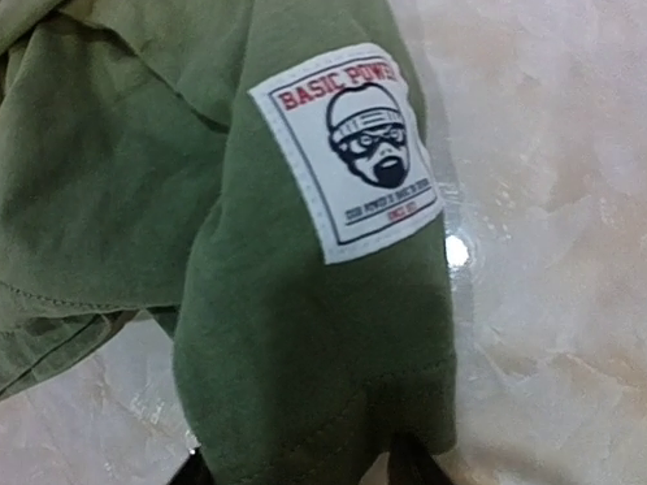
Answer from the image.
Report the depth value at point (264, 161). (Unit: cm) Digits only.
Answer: 8.2
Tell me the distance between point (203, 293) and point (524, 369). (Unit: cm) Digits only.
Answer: 8.0
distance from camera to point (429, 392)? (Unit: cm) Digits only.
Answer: 9.3
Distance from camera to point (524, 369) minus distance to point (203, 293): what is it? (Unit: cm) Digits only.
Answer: 2.4
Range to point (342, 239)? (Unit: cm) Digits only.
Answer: 8.1
